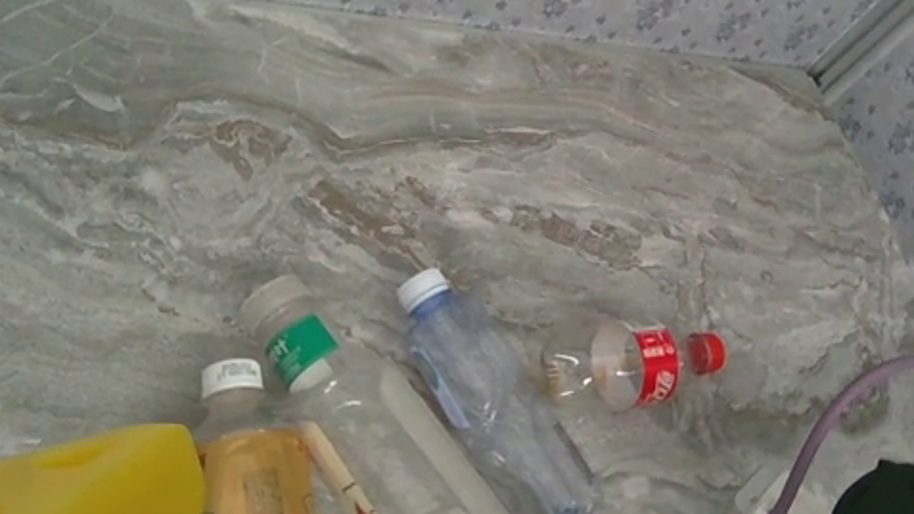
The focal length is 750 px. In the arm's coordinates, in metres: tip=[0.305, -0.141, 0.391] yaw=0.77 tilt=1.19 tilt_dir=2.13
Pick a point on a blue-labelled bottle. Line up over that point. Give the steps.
Blue-labelled bottle: pixel (506, 424)
Going straight down, the gripper lands: below the image
Offset right in the image ≈ 0.137 m
Offset up in the image ≈ 0.160 m
Image right, in the arm's axes = (cos(yaw), sin(yaw)) = (cos(0.77), sin(0.77)) = (0.718, 0.696)
Image up, in the arm's axes = (-sin(yaw), cos(yaw)) = (-0.696, 0.718)
Move = offset right × image right + offset up × image up = 0.137 × (0.718, 0.696) + 0.160 × (-0.696, 0.718) = (-0.013, 0.210) m
New position = tip + move = (0.305, -0.141) + (-0.013, 0.210) = (0.292, 0.069) m
Distance to move = √((-0.013)² + 0.210²) = 0.210 m
Lined up before moving (within 0.02 m)? 0.210 ≥ 0.02, so no
